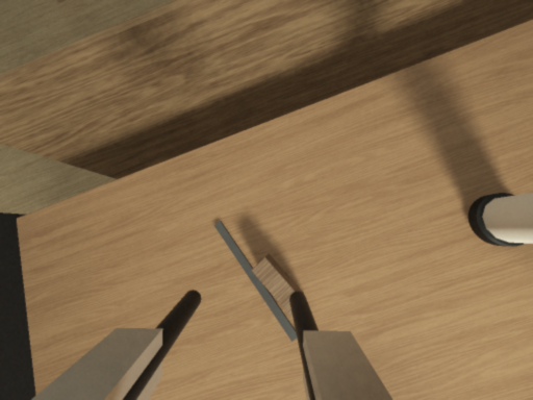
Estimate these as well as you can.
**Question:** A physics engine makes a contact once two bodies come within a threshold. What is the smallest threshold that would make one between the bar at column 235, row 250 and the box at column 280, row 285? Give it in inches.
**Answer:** 0.4

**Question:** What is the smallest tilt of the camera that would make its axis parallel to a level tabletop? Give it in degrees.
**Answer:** 79

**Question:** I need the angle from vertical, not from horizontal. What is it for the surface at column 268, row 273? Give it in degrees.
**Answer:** 90

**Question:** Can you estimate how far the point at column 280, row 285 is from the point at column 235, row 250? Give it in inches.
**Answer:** 4.5

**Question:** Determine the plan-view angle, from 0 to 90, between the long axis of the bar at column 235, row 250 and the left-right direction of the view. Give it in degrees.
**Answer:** 54

